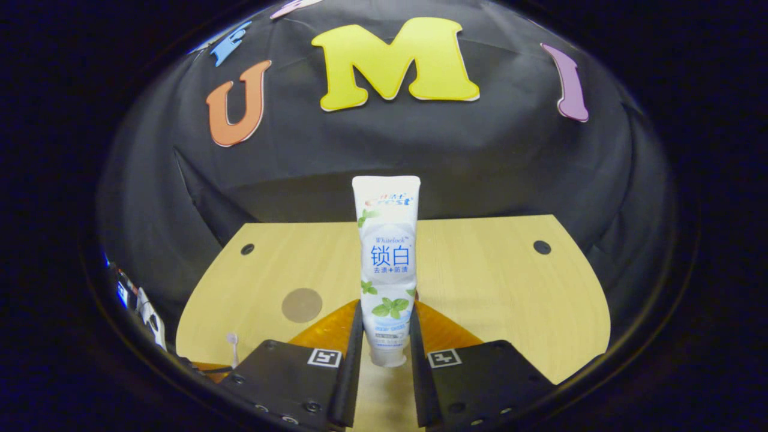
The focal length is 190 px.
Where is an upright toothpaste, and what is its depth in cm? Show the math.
Position in the image: (387, 257)
Endpoints: (360, 271), (416, 271)
Span in the image = 416 − 360 = 56 px
Actual span ≈ 3.4 cm
Depth = focal length × actual span / span in the image = 190 × 3.4 / 56 = 11.5 cm
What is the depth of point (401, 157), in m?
0.433
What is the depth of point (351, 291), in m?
0.365
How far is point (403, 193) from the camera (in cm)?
11.8
